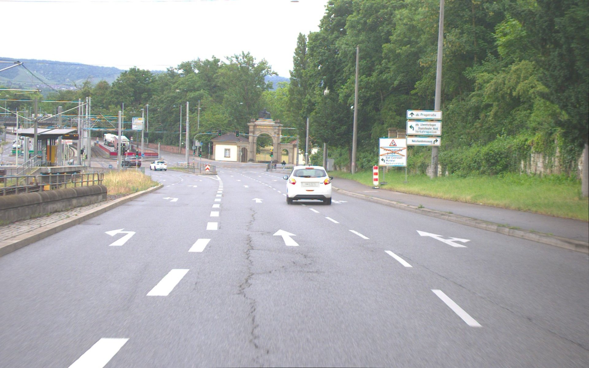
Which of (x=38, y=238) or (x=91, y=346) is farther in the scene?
(x=38, y=238)

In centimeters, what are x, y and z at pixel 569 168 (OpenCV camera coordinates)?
(1131, -48, 4298)

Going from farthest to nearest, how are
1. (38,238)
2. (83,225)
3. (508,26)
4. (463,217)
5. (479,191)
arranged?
(508,26)
(479,191)
(463,217)
(83,225)
(38,238)

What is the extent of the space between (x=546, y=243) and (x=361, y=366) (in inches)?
512

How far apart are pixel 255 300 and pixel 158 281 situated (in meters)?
2.20

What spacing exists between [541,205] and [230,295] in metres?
19.9

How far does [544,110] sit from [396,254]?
1359 inches

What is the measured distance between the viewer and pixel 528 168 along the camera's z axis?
4854 cm

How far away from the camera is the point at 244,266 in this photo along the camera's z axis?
15184 millimetres

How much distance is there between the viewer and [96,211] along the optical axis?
90.5 feet

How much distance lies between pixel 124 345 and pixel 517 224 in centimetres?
1586

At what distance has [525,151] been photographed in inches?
1943

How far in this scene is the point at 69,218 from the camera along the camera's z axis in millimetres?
24444

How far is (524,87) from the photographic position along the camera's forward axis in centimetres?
5260

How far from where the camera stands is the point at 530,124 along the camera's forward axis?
53310mm

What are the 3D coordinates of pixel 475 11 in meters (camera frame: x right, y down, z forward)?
(11.55, -10.57, 66.23)

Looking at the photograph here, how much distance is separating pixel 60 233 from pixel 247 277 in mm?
8509

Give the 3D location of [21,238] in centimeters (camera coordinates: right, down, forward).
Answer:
(-470, 100, 1820)

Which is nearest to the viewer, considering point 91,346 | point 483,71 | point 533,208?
point 91,346

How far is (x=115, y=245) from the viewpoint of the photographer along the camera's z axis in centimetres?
1852

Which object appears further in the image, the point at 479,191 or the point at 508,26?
the point at 508,26

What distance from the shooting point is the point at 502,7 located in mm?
65202

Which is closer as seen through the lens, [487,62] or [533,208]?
[533,208]
